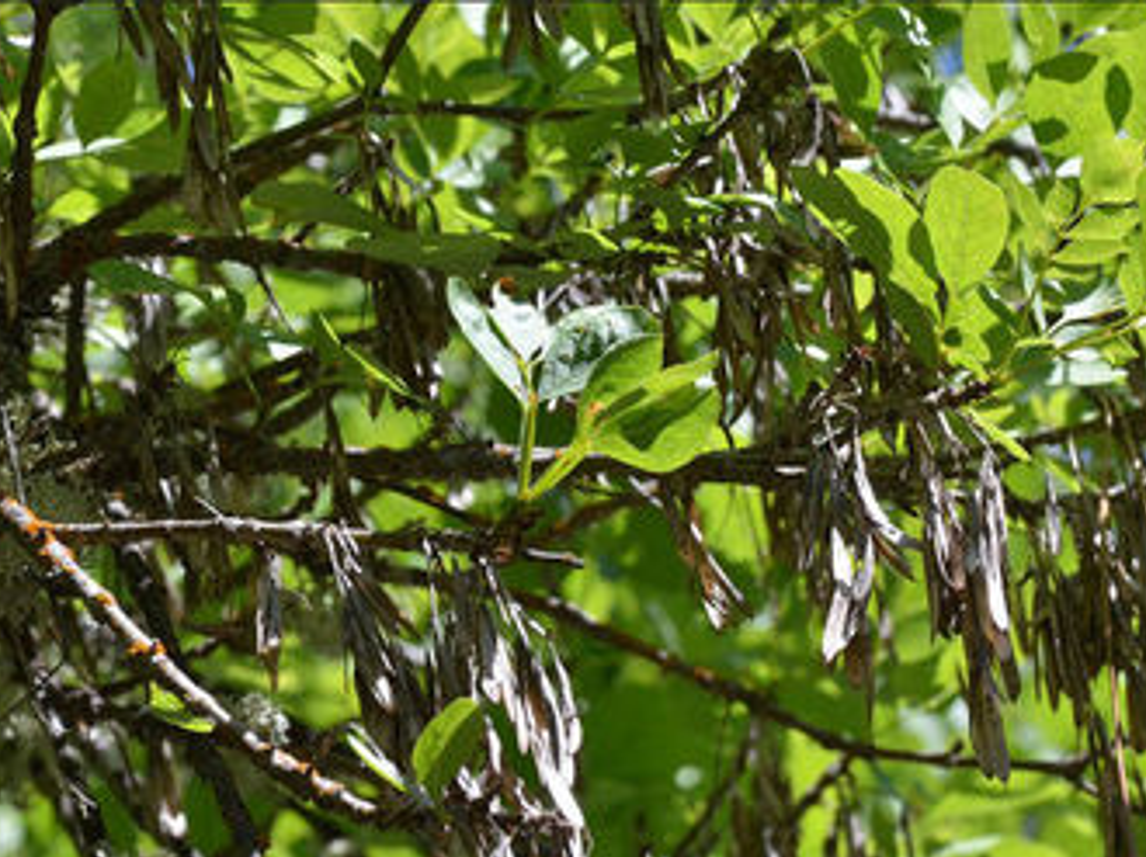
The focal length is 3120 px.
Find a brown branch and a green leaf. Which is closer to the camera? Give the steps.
Brown branch: pixel (776, 709), depth ≈ 80.9 cm
Green leaf: pixel (640, 414), depth ≈ 63.0 cm
Compare the depths: 63.0 < 80.9
Closer: green leaf
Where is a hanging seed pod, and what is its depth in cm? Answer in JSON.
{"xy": [269, 615], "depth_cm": 65.5}
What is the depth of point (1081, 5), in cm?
72.6
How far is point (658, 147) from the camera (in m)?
0.679
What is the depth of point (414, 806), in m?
0.616
